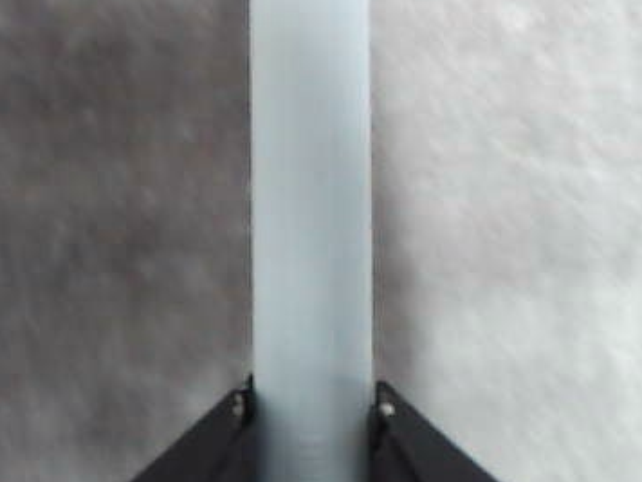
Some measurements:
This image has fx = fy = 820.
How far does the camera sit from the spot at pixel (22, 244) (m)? 0.147 meters
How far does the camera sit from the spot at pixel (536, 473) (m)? 0.173 meters
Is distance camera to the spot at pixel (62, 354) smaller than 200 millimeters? yes
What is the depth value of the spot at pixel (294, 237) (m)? 0.116 meters
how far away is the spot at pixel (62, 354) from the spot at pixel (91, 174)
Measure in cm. 3.4 centimeters
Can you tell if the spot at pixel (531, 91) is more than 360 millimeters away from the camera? no
